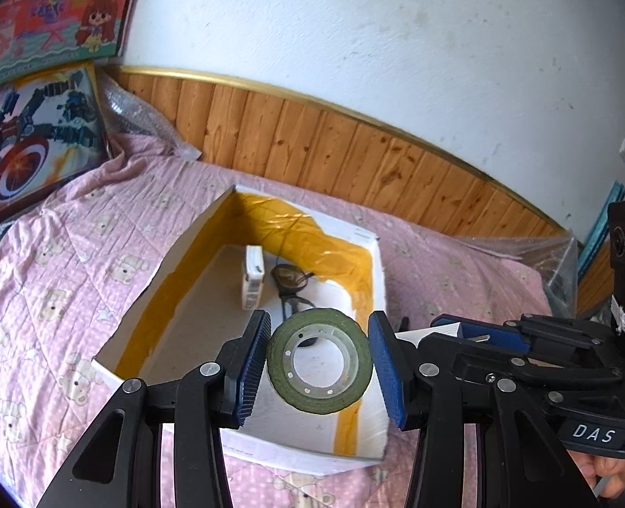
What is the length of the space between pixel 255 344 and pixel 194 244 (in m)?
0.244

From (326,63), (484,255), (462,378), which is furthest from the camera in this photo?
(484,255)

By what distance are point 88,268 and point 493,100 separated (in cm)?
93.7

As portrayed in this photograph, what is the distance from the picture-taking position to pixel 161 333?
0.267 meters

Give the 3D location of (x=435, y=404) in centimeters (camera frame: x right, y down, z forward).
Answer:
(3.4, 4.2, 6.2)

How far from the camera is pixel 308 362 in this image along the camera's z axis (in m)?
0.331

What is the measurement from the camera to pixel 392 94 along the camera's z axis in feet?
1.779

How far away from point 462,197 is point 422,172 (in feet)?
0.511

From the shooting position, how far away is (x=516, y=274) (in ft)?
2.410

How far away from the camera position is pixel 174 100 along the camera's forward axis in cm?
54.9

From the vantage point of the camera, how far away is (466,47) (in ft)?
1.425

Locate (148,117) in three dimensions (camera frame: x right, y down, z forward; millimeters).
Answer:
(-415, -340, 531)

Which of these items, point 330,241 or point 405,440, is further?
point 330,241

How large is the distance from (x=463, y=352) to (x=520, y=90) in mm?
787

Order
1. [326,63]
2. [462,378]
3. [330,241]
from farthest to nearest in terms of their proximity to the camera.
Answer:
[326,63] → [330,241] → [462,378]

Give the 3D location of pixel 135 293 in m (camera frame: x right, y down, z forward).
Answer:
(-0.244, 0.055, 0.316)

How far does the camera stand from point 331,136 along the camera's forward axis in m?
0.614

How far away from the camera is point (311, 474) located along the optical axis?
21.7cm

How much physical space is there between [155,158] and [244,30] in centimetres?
37.8

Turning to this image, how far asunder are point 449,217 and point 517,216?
10.66 inches

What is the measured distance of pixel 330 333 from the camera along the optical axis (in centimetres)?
11.9

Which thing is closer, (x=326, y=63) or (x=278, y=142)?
(x=326, y=63)

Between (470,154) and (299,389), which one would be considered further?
(470,154)
